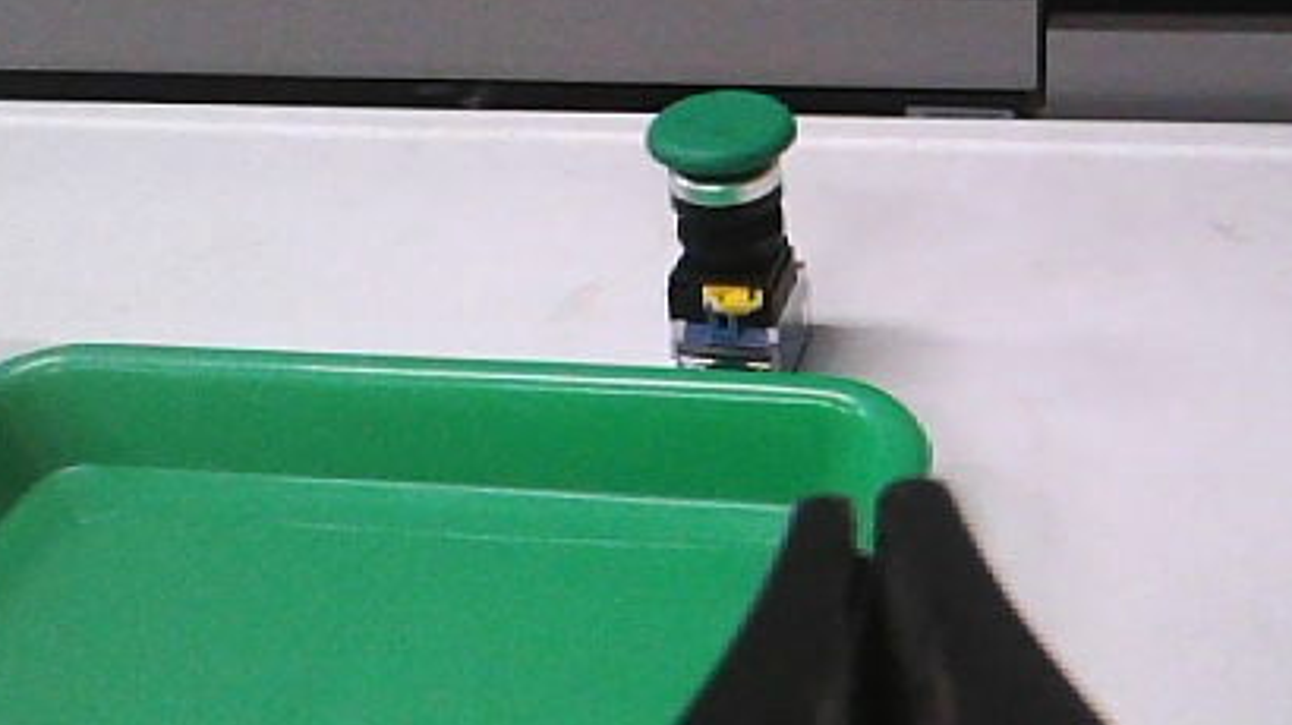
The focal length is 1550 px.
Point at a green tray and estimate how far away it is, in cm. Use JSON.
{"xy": [269, 654], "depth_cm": 34.6}
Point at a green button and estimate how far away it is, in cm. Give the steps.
Pixel: (729, 133)
Endpoints: (650, 135), (795, 135)
Size in pixels = 795 - 650 = 145 px
True size: about 3.6 cm
Distance from the camera = focal length * true size / size in pixels = 1550 * 3.6 / 145 = 38.5 cm
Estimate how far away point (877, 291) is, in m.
0.461
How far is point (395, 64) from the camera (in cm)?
58.6
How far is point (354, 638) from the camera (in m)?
0.349
